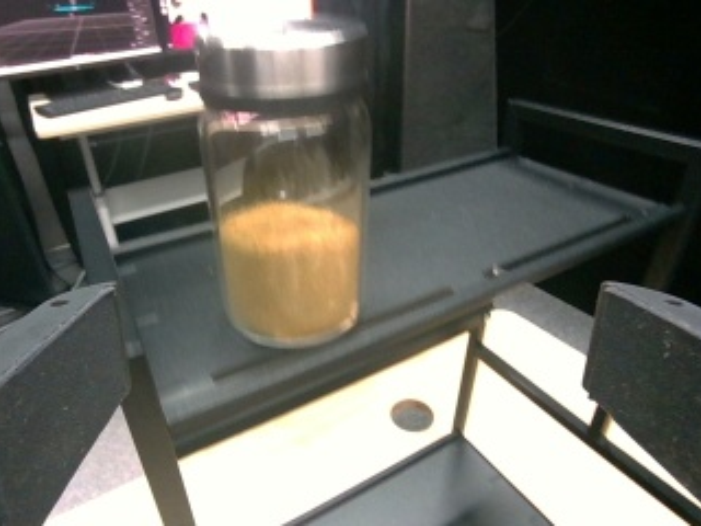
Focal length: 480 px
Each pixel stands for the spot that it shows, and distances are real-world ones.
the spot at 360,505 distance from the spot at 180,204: 1.62 m
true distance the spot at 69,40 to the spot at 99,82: 0.17 m
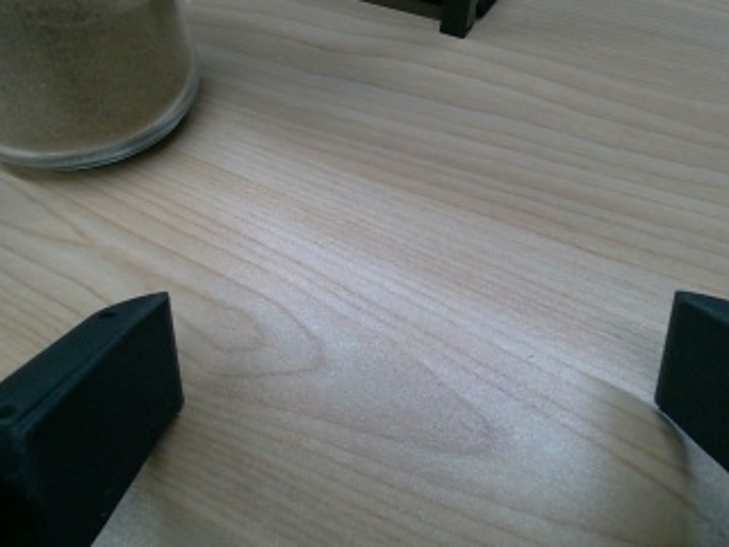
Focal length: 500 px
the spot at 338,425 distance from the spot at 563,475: 0.05 m
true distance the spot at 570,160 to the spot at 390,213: 0.07 m
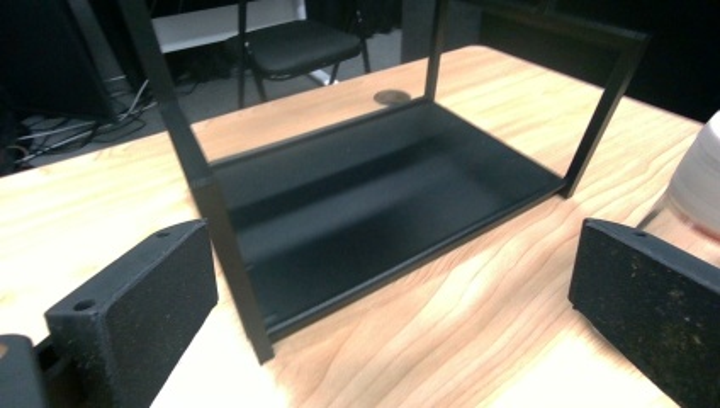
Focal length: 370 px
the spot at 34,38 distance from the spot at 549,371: 1.89 m
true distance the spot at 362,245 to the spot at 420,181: 0.09 m
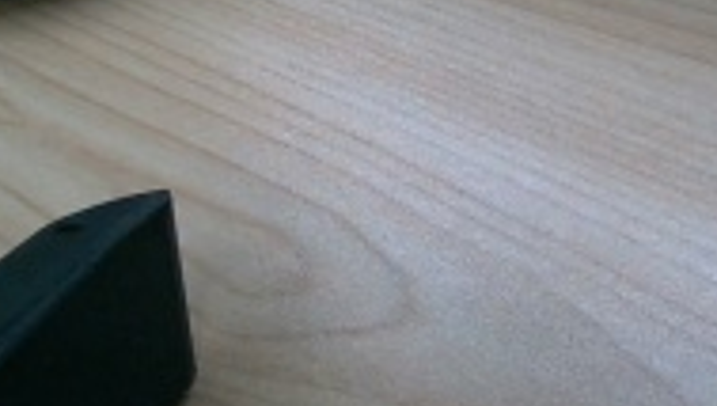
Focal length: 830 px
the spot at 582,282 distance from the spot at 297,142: 0.05 m
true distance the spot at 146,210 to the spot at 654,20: 0.11 m
